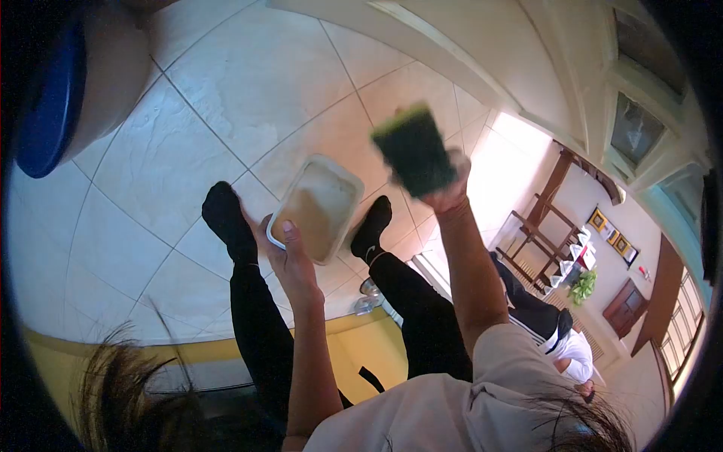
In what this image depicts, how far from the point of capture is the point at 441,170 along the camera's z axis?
0.250 m

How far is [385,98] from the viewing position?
540 millimetres

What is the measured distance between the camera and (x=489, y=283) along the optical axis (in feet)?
0.976

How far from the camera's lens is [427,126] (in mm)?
208

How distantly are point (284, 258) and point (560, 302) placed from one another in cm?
263.9

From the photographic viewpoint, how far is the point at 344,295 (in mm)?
1041

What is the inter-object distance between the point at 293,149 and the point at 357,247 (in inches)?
16.06

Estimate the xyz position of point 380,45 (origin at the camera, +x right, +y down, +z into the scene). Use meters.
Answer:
(0.038, -0.436, 0.427)

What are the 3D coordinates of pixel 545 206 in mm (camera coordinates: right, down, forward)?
(1659, -199, 1654)

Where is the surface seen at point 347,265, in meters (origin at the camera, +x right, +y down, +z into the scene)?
(-0.068, 0.145, 0.896)

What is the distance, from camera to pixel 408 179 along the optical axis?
0.860ft

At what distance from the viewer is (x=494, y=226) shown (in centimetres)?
155.9

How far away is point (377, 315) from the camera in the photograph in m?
1.181

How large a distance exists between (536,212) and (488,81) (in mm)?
1883

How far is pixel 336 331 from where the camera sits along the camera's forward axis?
107.2 centimetres
